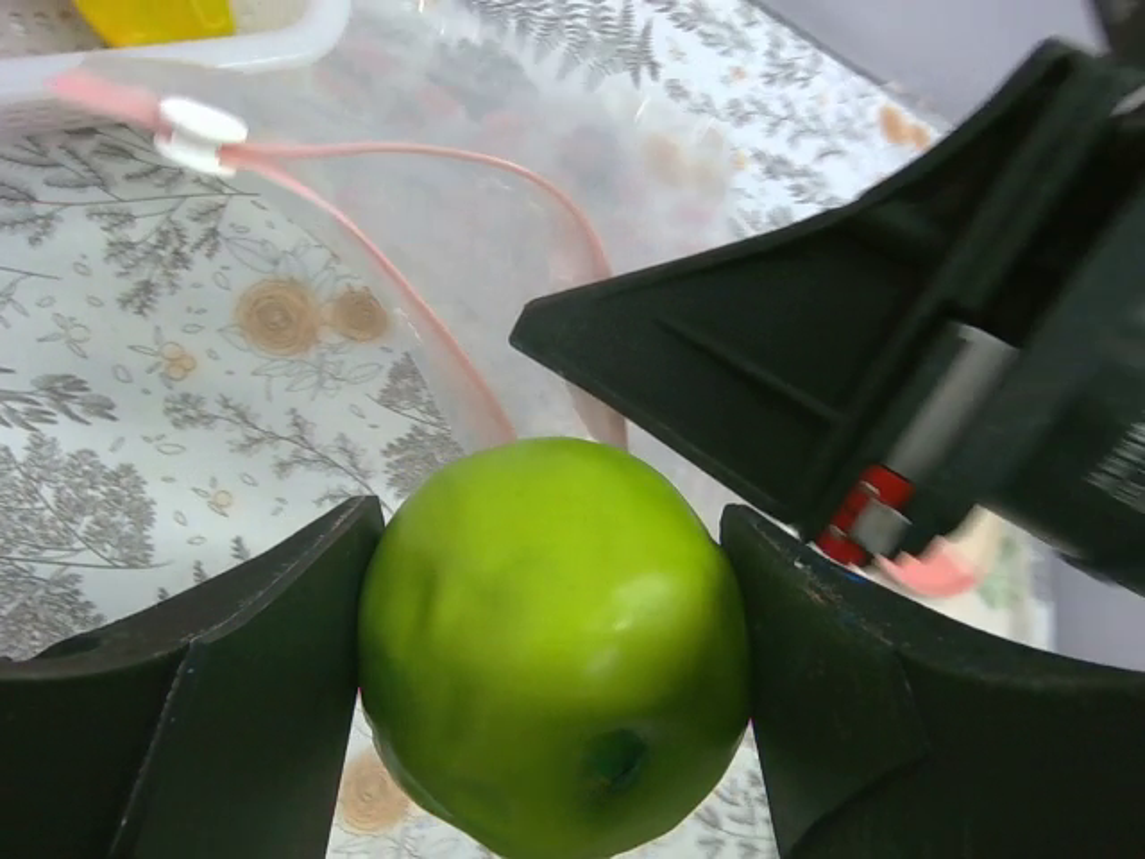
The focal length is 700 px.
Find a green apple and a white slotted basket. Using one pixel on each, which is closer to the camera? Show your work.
Green apple: at (555, 630), depth ≈ 10.4 cm
White slotted basket: at (283, 34), depth ≈ 26.2 cm
Depths: 10.4 < 26.2
Closer: green apple
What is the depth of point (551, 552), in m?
0.11
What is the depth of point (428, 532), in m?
0.12
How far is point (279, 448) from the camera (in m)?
0.34
